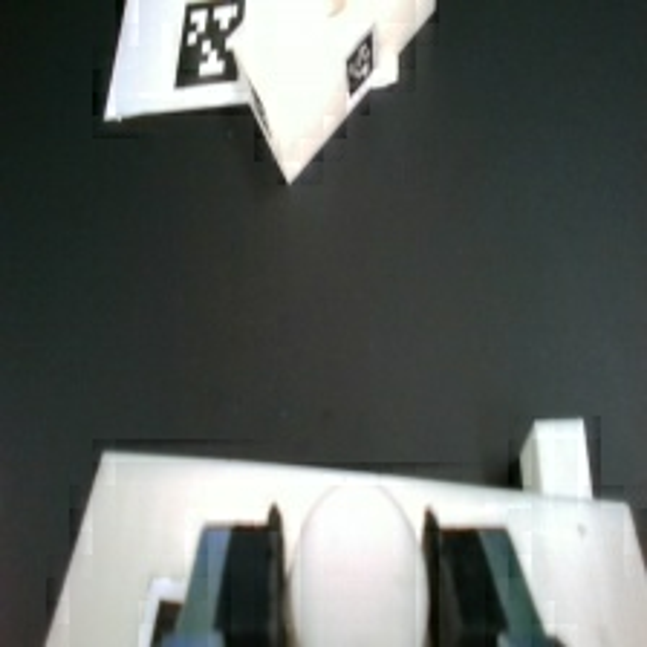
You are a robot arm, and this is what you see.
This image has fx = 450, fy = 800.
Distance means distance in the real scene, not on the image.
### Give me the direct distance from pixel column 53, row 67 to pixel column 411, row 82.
They're about 27.7 cm apart.

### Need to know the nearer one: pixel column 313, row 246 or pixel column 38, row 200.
It's pixel column 313, row 246.

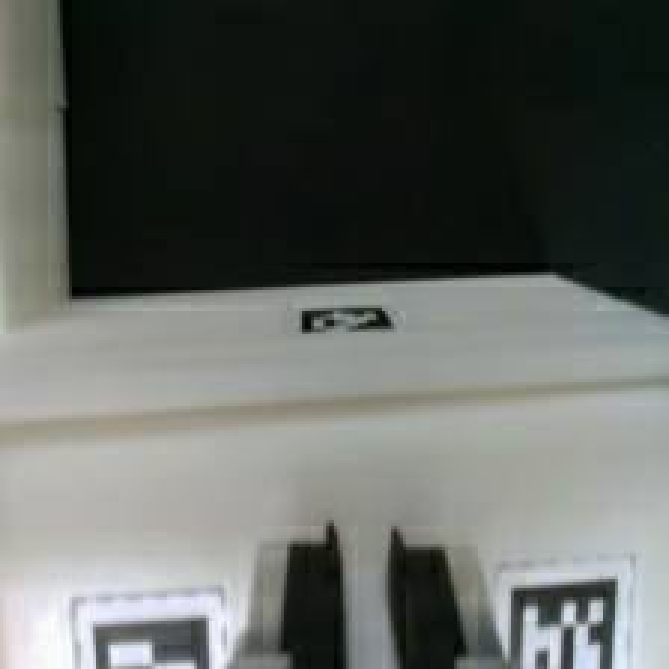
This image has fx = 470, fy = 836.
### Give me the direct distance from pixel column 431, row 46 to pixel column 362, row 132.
They're about 2.3 cm apart.

